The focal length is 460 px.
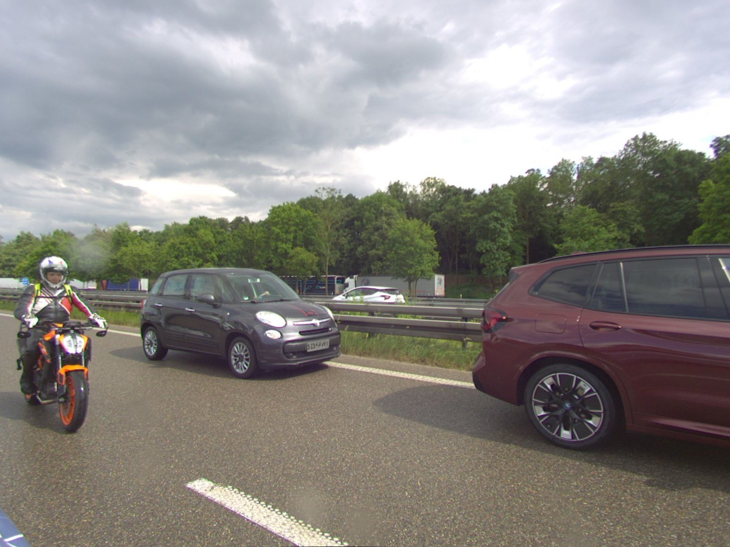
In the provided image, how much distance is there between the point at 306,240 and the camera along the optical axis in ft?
187

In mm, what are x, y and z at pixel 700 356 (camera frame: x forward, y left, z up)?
(3345, -2342, -565)

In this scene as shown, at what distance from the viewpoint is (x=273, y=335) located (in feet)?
20.9

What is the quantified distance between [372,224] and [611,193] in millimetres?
37496

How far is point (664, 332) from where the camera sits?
3.53 meters

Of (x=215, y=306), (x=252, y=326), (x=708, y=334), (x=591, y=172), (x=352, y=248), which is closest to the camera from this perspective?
(x=708, y=334)

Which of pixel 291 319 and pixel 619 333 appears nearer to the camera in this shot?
pixel 619 333

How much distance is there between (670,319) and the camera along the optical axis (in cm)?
354

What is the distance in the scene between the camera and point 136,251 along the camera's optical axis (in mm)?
75038

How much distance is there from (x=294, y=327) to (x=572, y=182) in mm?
64809

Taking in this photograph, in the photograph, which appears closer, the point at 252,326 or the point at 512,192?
the point at 252,326

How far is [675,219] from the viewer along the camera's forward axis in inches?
2164

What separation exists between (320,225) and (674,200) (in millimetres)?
41778

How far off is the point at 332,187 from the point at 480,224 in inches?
900

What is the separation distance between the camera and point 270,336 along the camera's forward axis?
6498 millimetres

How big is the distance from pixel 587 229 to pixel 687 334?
1334 inches

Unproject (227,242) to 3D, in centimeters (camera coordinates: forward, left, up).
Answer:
(6037, 1860, 409)

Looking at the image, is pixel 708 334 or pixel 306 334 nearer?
pixel 708 334

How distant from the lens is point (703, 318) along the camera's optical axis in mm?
3393

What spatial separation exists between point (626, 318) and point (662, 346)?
30 cm

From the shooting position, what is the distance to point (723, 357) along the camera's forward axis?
3314mm

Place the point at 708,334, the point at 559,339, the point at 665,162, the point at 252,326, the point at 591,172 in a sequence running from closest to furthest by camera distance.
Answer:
the point at 708,334 → the point at 559,339 → the point at 252,326 → the point at 665,162 → the point at 591,172

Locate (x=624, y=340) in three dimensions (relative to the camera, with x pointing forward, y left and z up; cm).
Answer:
(365, -200, -51)
